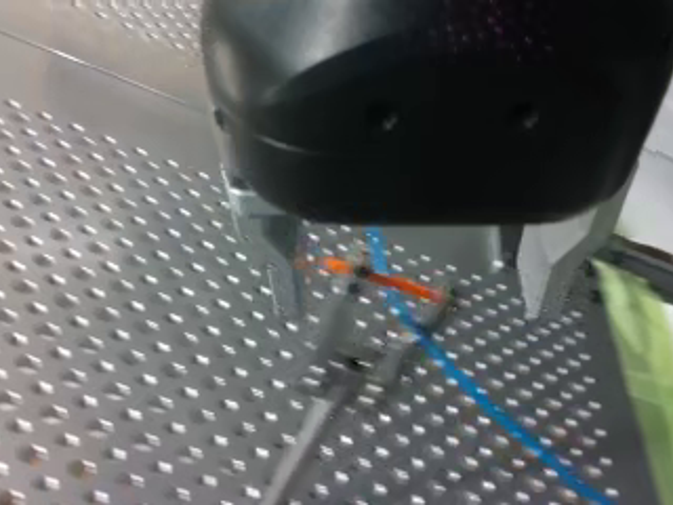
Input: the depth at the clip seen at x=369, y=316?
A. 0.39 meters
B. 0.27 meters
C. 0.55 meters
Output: A. 0.39 meters
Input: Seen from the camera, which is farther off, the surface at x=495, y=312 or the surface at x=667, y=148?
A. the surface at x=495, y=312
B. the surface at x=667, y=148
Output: B. the surface at x=667, y=148
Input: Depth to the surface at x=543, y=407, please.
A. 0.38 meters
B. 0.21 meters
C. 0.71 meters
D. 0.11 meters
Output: A. 0.38 meters
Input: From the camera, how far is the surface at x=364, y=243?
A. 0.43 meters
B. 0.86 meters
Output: A. 0.43 meters
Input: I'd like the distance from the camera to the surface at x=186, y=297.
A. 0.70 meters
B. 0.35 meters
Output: B. 0.35 meters
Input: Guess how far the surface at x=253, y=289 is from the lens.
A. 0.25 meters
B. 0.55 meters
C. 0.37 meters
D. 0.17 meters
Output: C. 0.37 meters
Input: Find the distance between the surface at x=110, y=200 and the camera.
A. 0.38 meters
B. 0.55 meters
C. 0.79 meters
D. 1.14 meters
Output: A. 0.38 meters
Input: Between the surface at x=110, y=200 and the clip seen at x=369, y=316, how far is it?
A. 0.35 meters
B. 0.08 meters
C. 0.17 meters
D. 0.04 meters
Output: C. 0.17 meters
